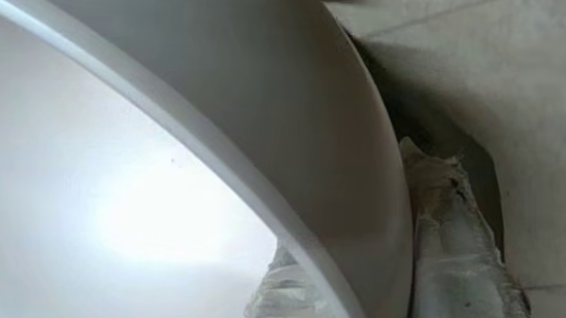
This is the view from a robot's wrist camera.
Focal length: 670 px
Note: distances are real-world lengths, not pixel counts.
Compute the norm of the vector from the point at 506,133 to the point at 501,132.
5 mm.

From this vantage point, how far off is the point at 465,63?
676 mm.

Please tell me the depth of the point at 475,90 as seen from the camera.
681 mm.

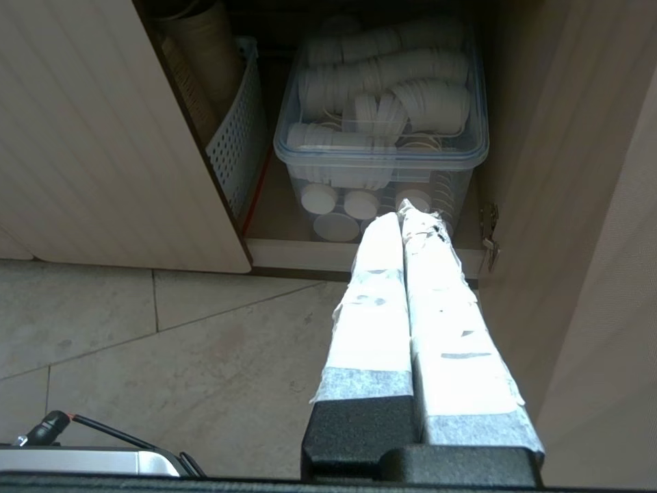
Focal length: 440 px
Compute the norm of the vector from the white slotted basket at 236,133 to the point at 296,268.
250 mm.

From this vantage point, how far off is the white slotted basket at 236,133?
742 mm.

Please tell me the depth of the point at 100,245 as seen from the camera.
788 mm.

